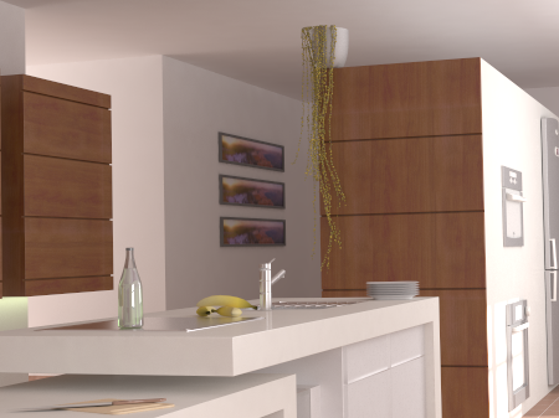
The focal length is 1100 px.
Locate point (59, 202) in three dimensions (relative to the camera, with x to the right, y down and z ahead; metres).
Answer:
(-1.24, -0.04, 6.33)

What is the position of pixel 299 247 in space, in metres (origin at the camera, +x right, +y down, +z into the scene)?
(0.20, 0.38, 10.79)

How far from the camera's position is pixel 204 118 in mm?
8919

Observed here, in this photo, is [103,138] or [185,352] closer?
[185,352]

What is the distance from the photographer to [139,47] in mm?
8011

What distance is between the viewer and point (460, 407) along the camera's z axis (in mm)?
5633

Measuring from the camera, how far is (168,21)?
23.3 feet

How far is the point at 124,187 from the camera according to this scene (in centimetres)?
838

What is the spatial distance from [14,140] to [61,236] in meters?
0.62

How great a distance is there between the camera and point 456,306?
5654mm

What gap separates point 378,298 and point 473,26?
3.26m

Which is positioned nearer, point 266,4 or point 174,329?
point 174,329

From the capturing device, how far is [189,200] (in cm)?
864

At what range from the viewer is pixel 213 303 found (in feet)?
12.3

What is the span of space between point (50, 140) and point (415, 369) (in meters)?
2.72

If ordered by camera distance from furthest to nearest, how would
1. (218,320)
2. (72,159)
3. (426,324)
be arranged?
1. (72,159)
2. (426,324)
3. (218,320)

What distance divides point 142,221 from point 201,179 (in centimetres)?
74

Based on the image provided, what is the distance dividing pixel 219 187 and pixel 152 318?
550cm

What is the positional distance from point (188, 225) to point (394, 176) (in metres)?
3.11

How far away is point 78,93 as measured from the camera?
21.5 feet

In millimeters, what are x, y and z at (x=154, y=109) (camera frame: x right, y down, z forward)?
(-925, -741, 8307)

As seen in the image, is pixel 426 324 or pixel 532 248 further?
pixel 532 248

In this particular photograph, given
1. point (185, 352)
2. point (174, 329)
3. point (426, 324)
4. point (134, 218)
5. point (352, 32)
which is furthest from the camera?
point (134, 218)
